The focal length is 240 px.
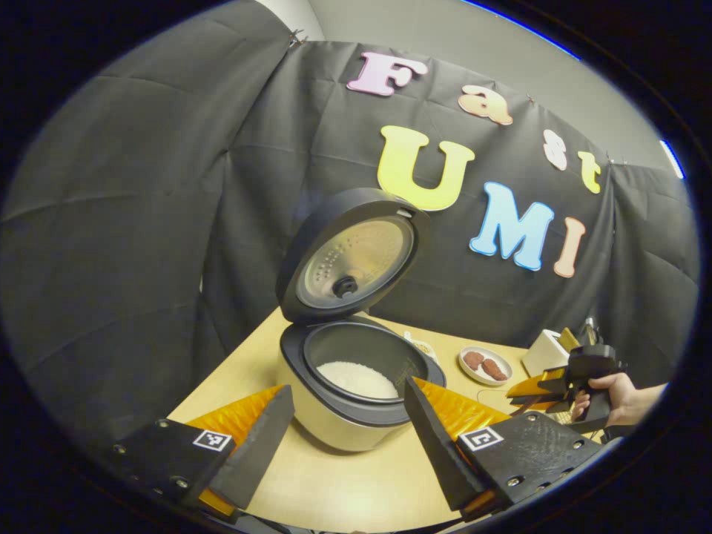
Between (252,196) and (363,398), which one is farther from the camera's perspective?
(252,196)

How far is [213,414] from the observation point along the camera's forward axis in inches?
3.16

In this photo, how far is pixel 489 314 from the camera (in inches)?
36.56

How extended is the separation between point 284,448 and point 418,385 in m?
0.352

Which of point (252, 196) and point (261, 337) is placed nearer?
point (261, 337)

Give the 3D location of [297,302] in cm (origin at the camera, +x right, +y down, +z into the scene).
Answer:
(-9.2, 6.3, 36.0)

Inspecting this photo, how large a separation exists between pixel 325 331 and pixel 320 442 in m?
0.251

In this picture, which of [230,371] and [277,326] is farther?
[277,326]

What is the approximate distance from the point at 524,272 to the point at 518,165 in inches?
20.95

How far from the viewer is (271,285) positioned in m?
0.893

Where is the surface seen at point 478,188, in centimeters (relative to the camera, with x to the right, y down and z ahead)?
(47.9, -35.1, 79.1)

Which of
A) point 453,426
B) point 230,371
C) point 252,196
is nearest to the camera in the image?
point 453,426

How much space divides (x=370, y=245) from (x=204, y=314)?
88.4 cm

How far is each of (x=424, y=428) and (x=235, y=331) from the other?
3.532 feet

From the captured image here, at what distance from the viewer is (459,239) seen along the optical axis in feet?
2.786

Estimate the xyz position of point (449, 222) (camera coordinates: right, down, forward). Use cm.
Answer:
(35.2, -19.0, 83.5)

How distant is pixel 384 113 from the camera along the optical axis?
72.5 centimetres

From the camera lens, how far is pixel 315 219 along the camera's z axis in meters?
0.281

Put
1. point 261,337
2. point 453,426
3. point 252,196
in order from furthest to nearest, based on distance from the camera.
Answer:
point 252,196 → point 261,337 → point 453,426

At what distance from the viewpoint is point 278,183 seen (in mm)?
780

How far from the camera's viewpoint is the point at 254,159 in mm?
740

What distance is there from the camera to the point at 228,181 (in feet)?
2.453

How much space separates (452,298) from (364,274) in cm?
62.1
